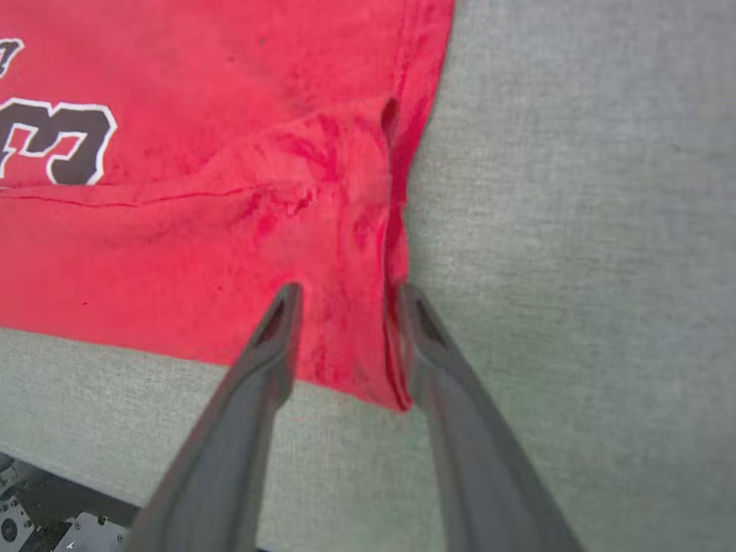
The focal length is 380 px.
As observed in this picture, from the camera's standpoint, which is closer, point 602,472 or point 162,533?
point 162,533

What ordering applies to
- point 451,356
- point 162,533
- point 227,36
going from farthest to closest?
point 227,36, point 451,356, point 162,533

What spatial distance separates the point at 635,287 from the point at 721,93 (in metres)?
0.071

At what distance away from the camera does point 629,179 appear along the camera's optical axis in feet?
0.411

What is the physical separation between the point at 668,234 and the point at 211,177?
16.0 centimetres

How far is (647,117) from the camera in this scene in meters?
0.126

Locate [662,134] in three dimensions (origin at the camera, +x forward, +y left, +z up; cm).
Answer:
(12.5, -9.6, 4.6)

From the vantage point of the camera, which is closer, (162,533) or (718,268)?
(162,533)

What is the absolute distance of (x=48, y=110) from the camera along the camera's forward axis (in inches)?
6.41

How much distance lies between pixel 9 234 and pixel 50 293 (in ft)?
0.119

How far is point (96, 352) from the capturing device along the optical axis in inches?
6.09

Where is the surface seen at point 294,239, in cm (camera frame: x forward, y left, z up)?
(13.8, 2.8, 1.4)

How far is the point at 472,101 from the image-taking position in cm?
13.5

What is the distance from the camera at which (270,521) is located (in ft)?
0.458

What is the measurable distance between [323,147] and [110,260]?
10.8 cm

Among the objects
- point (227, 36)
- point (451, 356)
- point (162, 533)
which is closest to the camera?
point (162, 533)

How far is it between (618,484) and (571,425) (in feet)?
0.073

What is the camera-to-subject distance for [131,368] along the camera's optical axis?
15.2 cm

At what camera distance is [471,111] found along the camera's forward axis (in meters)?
0.134

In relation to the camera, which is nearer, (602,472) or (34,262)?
(602,472)

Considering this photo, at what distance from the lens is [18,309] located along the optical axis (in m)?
0.164

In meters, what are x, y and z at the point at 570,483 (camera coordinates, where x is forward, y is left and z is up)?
(0.122, -0.065, -0.067)

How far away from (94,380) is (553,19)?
23.4cm
